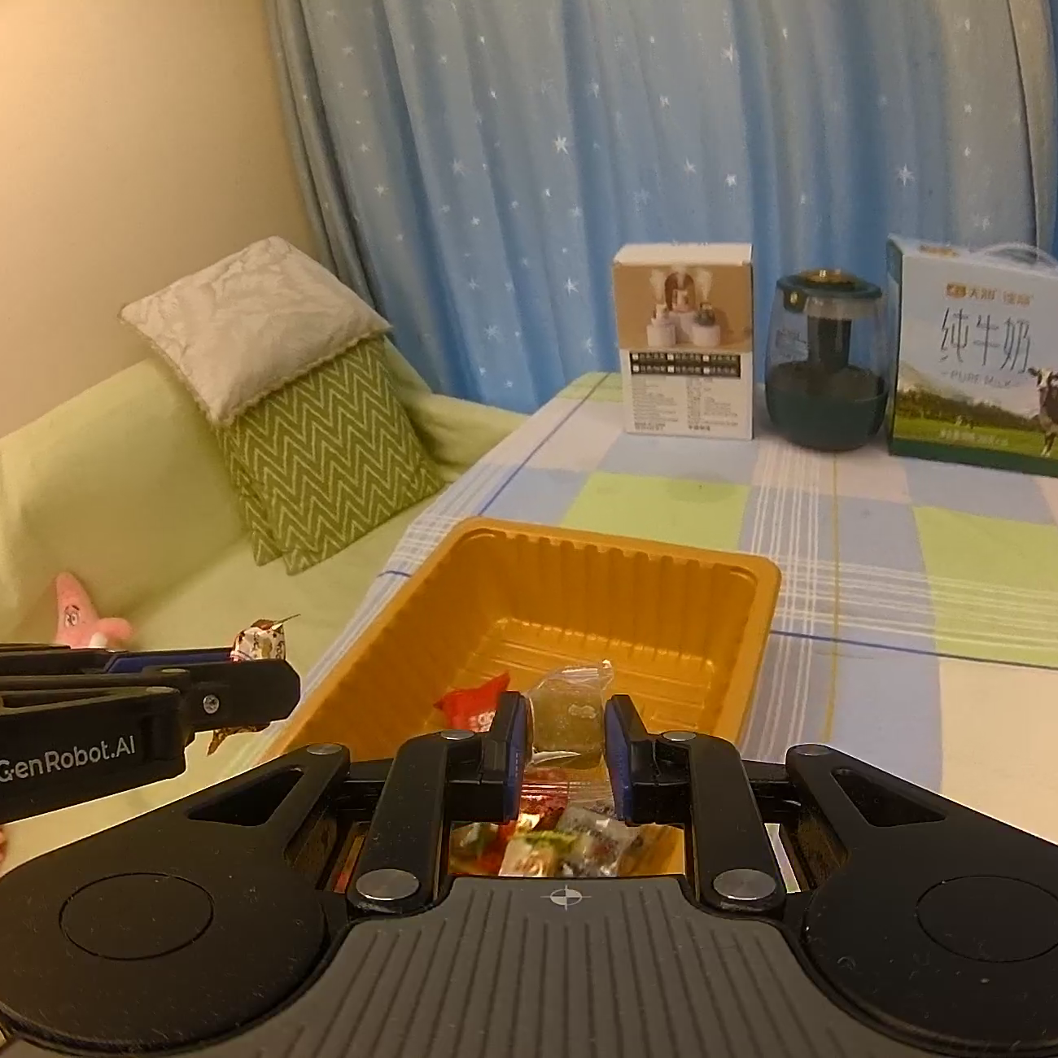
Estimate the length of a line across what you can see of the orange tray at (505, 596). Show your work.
Physical span ≈ 22.8 cm
Edges: (356, 642), (770, 620)
Apparent span = √((770 - 356)² + (642 - 620)²) = 415 px
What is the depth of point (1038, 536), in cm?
40.0
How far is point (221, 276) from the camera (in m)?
1.018
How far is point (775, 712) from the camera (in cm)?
33.1
